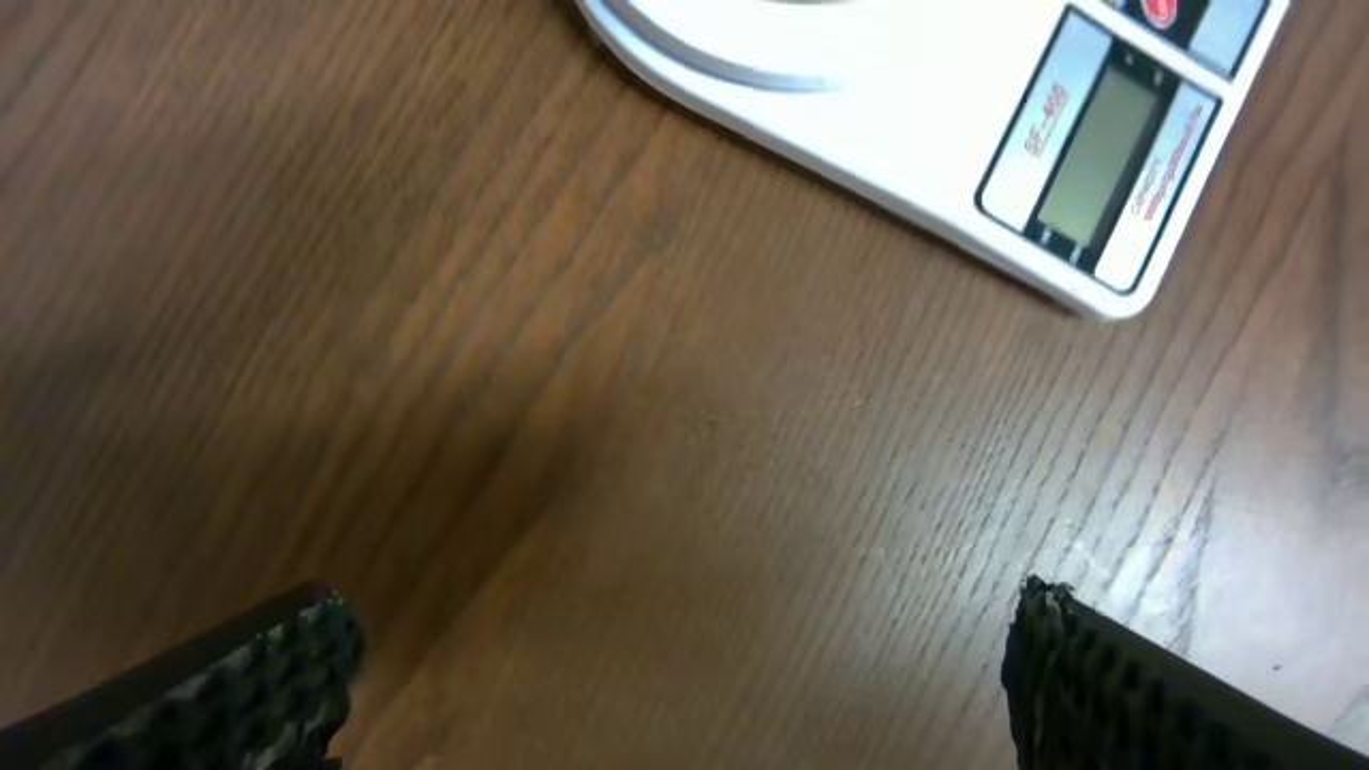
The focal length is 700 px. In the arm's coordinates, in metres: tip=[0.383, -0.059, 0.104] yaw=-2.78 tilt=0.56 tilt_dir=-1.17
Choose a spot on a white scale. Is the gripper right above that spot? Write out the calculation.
White scale: at (1023, 118)
Where the gripper would land: (694, 539)
Gap right in the picture ~ 0.094 m
Gap up in the picture ~ 0.123 m
Picture right, in the arm's axes = (cos(yaw), sin(yaw)) = (cos(-2.78), sin(-2.78)) = (-0.935, -0.354)
Picture up, in the arm's axes = (-sin(yaw), cos(yaw)) = (0.354, -0.935)
Move = gap right * picture right + gap up * picture up = 0.094 * (-0.935, -0.354) + 0.123 * (0.354, -0.935) = (-0.044, -0.148) m
Goal = tip + move = (0.383, -0.059) + (-0.044, -0.148) = (0.339, -0.207) m
Distance to move = sqrt((-0.044)**2 + (-0.148)**2) = 0.154 m
Lined up (within 0.02 m)? 0.154 >= 0.02, so no
